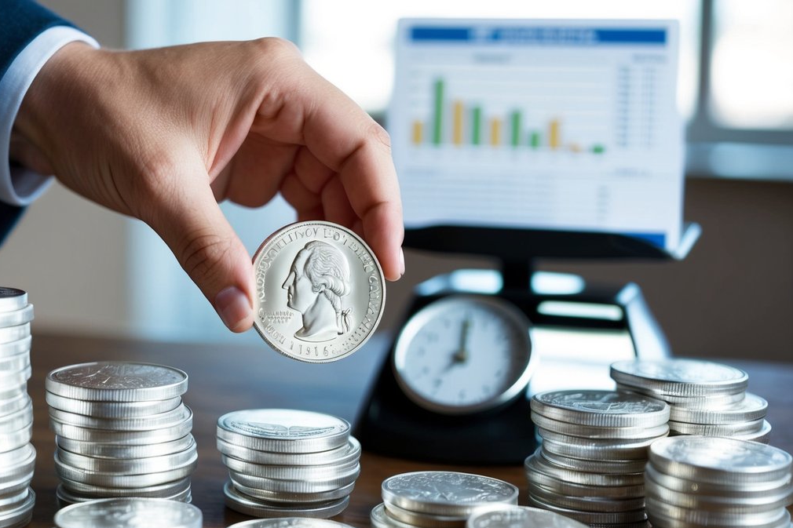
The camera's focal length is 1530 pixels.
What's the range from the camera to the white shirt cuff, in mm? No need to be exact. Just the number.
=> 567
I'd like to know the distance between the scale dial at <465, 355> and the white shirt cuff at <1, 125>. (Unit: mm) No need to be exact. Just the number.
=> 199
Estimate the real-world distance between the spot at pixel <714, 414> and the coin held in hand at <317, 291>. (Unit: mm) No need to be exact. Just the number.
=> 138
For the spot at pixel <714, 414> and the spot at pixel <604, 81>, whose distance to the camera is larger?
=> spot at pixel <604, 81>
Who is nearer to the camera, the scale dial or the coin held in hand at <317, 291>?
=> coin held in hand
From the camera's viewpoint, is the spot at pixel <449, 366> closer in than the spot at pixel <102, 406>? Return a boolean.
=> False
